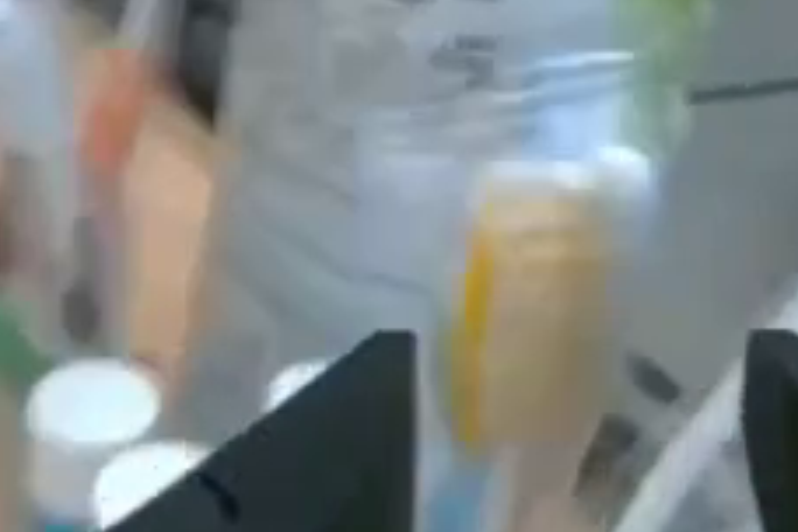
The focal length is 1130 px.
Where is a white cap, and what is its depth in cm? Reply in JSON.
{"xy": [96, 400], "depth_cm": 19.9}
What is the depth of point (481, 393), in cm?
19.9
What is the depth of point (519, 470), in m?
0.204
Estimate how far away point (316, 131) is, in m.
0.238
